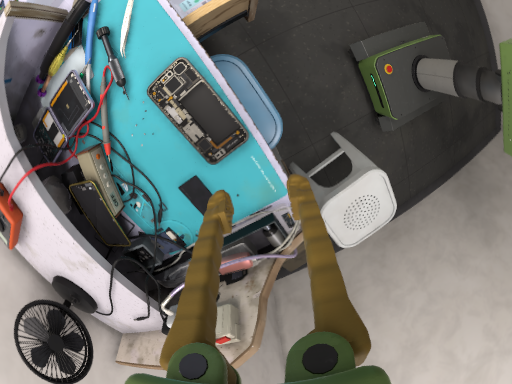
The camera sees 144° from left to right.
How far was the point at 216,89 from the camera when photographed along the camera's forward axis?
23.7cm

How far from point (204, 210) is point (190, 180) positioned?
0.06 metres

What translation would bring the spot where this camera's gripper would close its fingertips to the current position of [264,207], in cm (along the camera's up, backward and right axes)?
(-2.2, -16.3, 1.1)

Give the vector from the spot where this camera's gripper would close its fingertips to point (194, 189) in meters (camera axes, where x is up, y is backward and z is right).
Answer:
(0.008, -0.130, -0.097)

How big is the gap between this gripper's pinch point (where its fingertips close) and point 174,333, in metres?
0.13

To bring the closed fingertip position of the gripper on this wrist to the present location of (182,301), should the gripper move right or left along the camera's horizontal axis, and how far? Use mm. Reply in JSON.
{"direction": "left", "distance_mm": 32}

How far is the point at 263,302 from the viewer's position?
280 millimetres

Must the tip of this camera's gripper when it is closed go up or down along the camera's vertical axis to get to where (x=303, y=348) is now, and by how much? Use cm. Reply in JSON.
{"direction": "down", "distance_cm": 3.8}

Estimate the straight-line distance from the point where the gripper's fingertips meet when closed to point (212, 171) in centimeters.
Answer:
14.3

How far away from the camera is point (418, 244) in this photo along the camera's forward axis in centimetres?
104.1

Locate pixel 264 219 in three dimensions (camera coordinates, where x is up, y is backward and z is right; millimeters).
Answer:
(-44, -325, 14)

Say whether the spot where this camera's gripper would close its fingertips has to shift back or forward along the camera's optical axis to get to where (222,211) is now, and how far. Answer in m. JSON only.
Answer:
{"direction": "back", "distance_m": 0.033}

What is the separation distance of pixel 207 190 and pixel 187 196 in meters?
0.04

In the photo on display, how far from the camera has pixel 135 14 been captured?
0.544 feet

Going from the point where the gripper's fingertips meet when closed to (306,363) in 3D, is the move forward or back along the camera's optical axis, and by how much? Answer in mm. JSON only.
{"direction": "back", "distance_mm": 136}

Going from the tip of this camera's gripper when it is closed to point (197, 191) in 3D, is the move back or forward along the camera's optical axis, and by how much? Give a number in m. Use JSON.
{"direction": "forward", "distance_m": 0.132}

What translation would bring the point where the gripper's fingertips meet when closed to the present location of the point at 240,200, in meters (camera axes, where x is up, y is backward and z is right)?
(-0.010, -0.150, -0.028)

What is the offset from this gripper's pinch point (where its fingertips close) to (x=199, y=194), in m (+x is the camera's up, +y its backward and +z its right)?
(0.000, -0.135, -0.091)

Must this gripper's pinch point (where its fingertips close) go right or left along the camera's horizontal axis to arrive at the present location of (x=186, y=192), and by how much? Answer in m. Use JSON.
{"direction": "left", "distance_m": 0.111}

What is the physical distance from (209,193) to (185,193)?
1.52 inches
